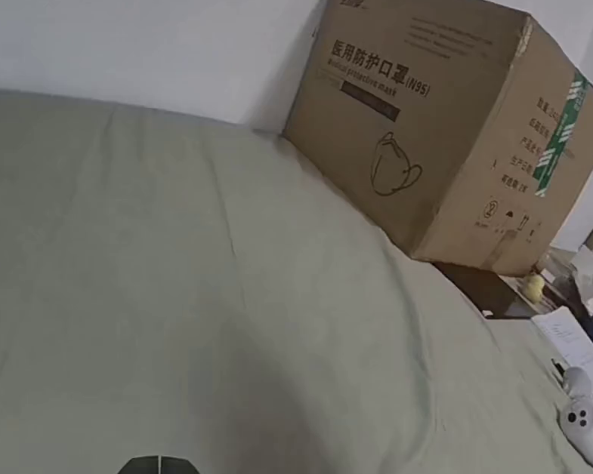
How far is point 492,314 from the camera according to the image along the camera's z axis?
2.495 ft

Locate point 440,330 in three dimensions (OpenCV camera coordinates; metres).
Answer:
(0.218, 0.132, 0.619)

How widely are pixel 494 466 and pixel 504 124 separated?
1.845 feet

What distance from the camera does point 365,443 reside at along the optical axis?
0.371 meters

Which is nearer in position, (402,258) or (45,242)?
(45,242)

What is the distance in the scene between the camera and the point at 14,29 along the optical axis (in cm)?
76.0

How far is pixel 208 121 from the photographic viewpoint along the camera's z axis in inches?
42.26

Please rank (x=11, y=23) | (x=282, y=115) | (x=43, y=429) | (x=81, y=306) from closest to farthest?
(x=43, y=429), (x=81, y=306), (x=11, y=23), (x=282, y=115)

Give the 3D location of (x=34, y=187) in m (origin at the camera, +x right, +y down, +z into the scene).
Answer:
(-0.339, -0.073, 0.490)

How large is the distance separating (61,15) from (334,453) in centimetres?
100.5

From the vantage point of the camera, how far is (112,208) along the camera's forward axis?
52.4cm

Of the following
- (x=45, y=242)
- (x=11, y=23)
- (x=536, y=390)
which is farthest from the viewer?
(x=11, y=23)

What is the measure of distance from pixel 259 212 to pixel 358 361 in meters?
0.314

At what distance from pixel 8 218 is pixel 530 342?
87.7 centimetres

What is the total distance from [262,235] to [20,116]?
52.5cm

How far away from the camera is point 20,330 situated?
0.972 feet

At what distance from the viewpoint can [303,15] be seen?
1.099 m

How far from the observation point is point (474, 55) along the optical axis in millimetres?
727

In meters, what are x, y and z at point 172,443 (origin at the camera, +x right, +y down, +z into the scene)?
(-0.085, 0.152, 0.282)

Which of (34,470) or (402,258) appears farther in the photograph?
(402,258)

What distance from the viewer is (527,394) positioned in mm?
586

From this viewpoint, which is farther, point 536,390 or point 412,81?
point 412,81

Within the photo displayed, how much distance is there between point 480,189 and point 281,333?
1.789 ft
